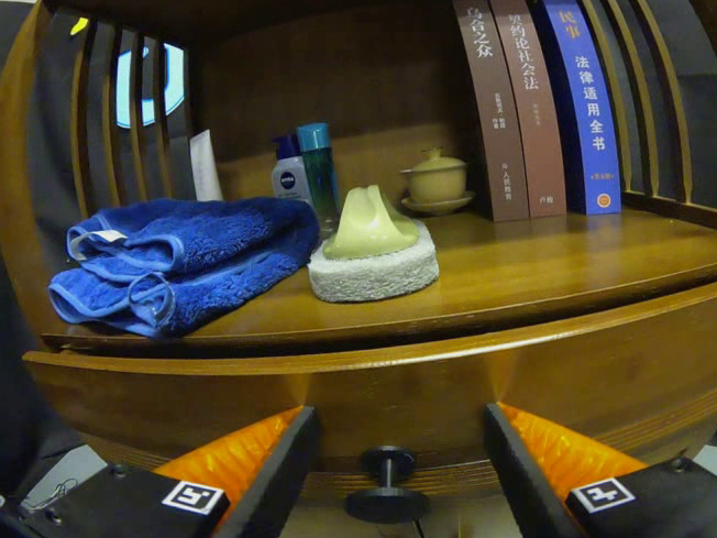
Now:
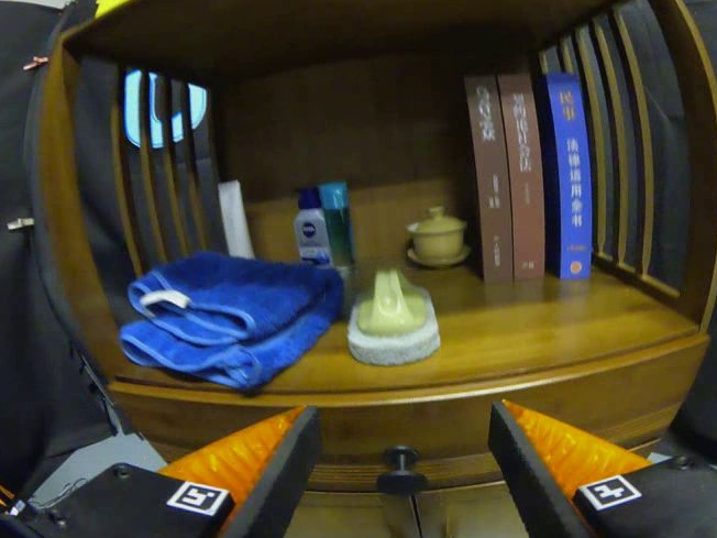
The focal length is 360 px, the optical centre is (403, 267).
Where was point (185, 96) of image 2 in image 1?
[160, 53]
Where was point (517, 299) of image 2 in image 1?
[536, 233]
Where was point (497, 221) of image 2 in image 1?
[504, 146]
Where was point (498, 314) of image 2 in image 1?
[514, 245]
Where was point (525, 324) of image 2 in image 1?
[548, 252]
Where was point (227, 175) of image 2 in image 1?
[200, 131]
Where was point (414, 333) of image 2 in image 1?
[398, 253]
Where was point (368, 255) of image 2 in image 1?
hidden
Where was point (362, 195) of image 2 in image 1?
[348, 143]
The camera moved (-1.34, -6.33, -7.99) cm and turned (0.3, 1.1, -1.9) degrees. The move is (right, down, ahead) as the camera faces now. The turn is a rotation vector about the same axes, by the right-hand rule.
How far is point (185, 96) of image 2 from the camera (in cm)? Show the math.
Match in image 1: (160, 53)
Lens distortion: too large to triangulate
Depth ≈ 38.2 cm
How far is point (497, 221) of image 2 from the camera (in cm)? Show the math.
Match in image 1: (504, 146)
Lens distortion: too large to triangulate
Depth ≈ 38.8 cm
